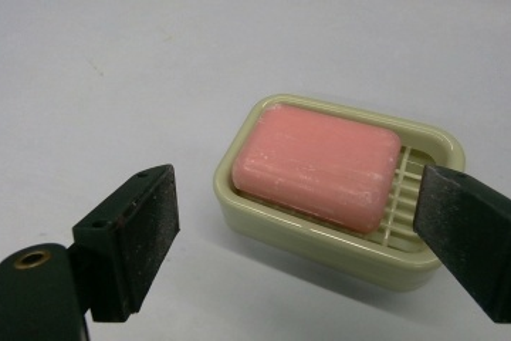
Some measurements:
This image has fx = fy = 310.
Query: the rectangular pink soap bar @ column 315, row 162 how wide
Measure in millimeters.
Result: approximately 73 mm
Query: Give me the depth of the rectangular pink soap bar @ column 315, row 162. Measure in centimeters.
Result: approximately 15 cm
